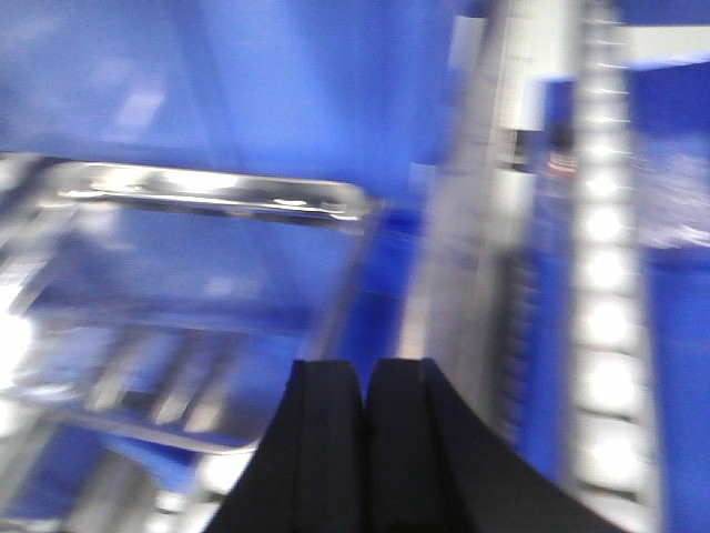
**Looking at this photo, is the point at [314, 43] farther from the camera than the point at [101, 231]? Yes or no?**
no

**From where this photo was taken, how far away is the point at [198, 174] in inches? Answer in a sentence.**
Its depth is about 15.1 inches.

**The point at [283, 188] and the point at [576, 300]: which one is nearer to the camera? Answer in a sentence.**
The point at [576, 300] is in front.

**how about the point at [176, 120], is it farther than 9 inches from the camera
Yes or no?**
yes

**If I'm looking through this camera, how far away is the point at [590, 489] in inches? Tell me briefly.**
9.3 inches from the camera.

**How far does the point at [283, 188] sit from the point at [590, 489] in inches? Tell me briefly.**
Looks like 9.5 inches.

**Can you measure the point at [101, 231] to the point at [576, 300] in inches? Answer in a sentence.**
They're about 12.7 inches apart.

